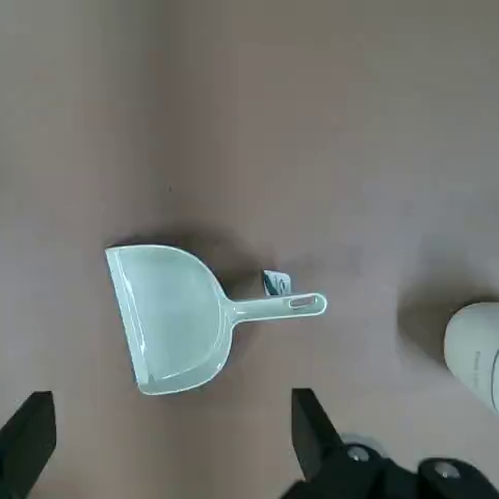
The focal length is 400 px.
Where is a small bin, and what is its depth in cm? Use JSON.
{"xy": [489, 360], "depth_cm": 48.6}
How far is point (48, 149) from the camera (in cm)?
58.5
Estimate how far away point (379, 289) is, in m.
0.59
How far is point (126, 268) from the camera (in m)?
0.60
